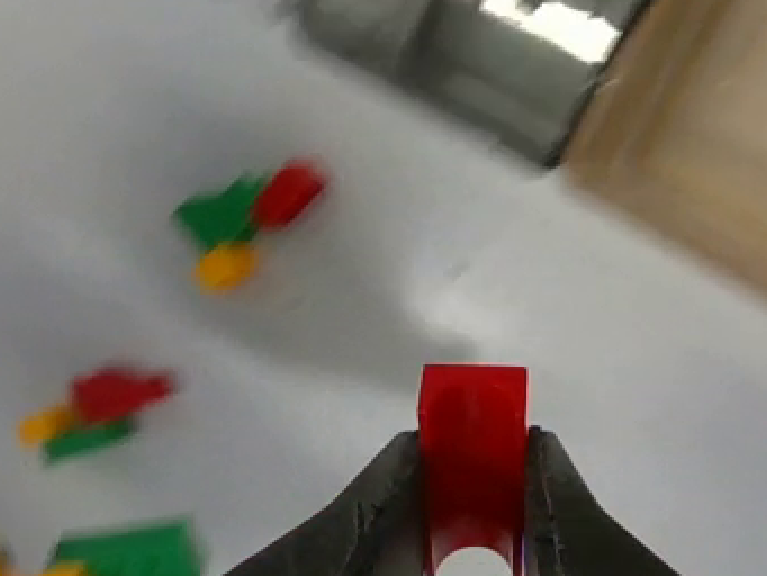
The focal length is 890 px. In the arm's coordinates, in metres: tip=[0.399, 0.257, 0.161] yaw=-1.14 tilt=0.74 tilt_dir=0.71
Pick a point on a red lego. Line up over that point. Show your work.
Red lego: pixel (473, 444)
Spot straight below the gripper: (474, 453)
Gap right in the picture ≈ 0.004 m
Gap up in the picture ≈ 0.007 m
Picture right, in the arm's axes = (cos(yaw), sin(yaw)) = (cos(-1.14), sin(-1.14)) = (0.418, -0.909)
Picture up, in the arm's axes = (-sin(yaw), cos(yaw)) = (0.909, 0.418)
Move = gap right × picture right + gap up × picture up = 0.004 × (0.418, -0.909) + 0.007 × (0.909, 0.418) = (0.008, -0.001) m
Target = tip + move = (0.399, 0.257) + (0.008, -0.001) = (0.407, 0.256) m
Length of the move = √(0.008² + (-0.001)²) = 0.008 m
Lined up to begin with (within 0.02 m)? 0.008 < 0.02, so yes
